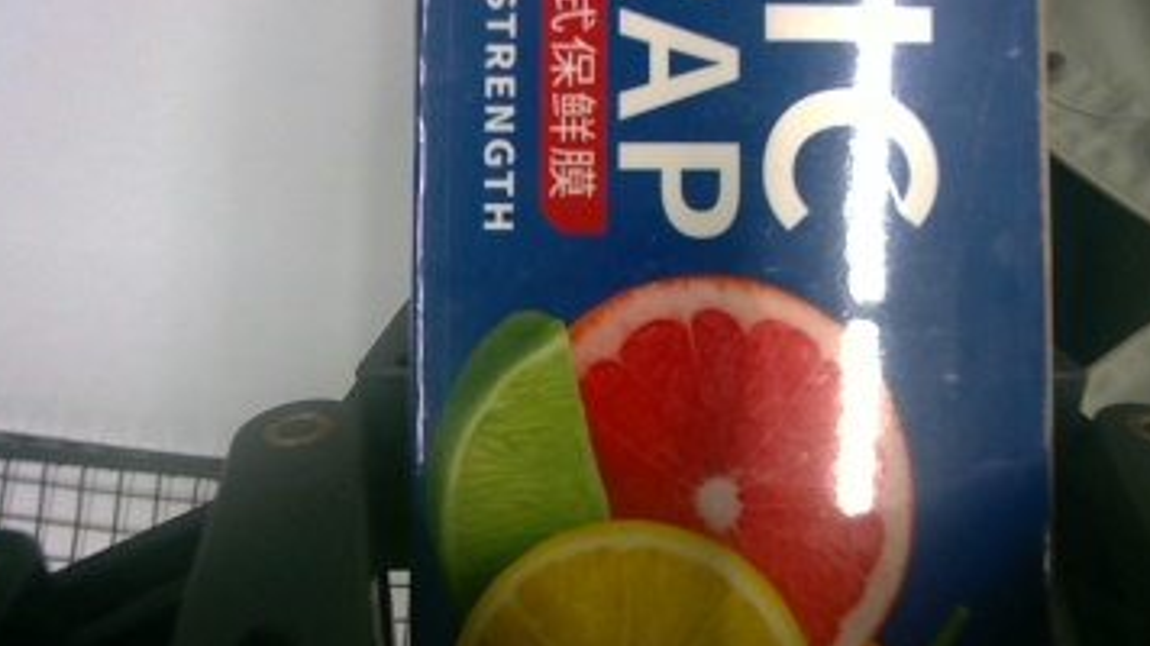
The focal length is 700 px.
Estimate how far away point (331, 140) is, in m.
0.26
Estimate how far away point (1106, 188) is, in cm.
29.4
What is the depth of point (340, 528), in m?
0.06
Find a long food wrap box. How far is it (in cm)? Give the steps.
Location: (731, 318)
Edge pixels: (415, 322), (1045, 322)
Span in the image = 1045 − 415 = 630 px
Actual span ≈ 4.9 cm
Depth = focal length × actual span ÷ span in the image = 700 × 4.9 ÷ 630 = 5.4 cm
